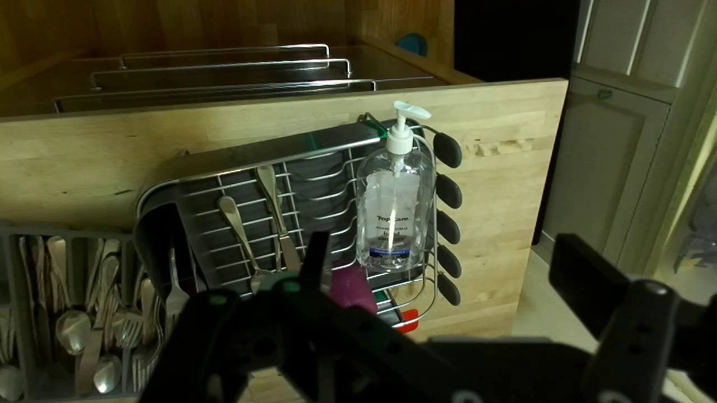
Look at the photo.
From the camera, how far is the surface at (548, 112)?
Approximately 26.3 inches.

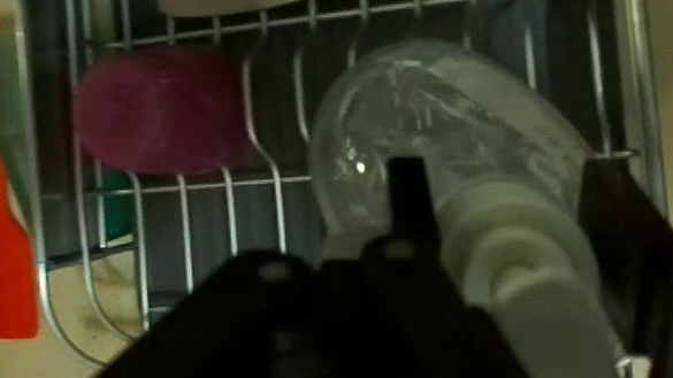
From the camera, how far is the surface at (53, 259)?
Approximately 18.4 inches.

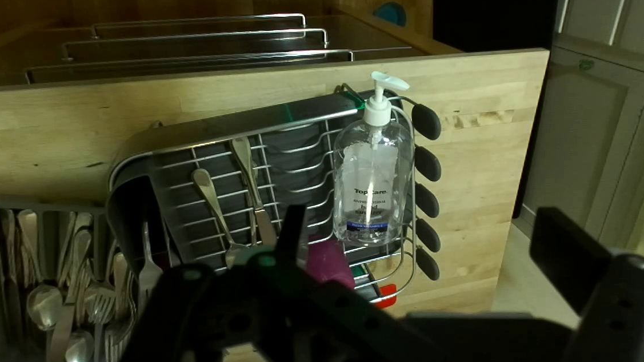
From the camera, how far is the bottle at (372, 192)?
Approximately 20.3 inches.

